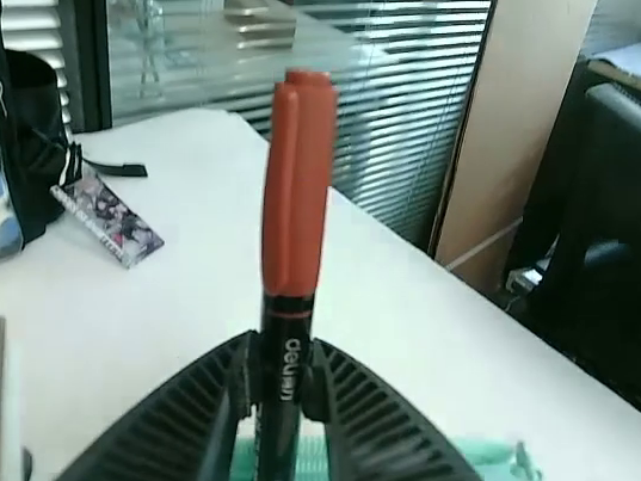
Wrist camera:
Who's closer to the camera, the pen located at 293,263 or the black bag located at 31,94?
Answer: the pen
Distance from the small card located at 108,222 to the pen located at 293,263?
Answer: around 39.1 centimetres
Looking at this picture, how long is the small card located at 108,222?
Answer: around 9.0 centimetres
